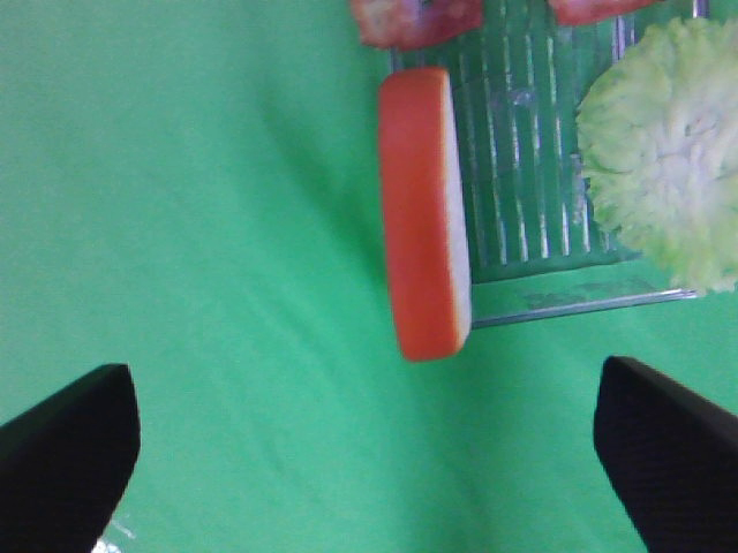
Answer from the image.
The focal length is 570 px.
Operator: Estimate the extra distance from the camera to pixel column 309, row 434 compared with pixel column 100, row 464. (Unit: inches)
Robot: 8.9 inches.
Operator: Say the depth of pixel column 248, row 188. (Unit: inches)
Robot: Pixel column 248, row 188 sits about 12.0 inches away.
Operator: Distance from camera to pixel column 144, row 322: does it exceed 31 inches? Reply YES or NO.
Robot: NO
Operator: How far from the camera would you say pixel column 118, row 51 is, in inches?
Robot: About 11.6 inches from the camera.
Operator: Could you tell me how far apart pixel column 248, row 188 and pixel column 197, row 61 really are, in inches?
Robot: The distance is about 2.7 inches.
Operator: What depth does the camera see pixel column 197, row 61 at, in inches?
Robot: Approximately 11.6 inches.
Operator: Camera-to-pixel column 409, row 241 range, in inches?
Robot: It's 6.6 inches away.
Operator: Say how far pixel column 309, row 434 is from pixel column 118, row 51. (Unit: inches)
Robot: roughly 9.1 inches
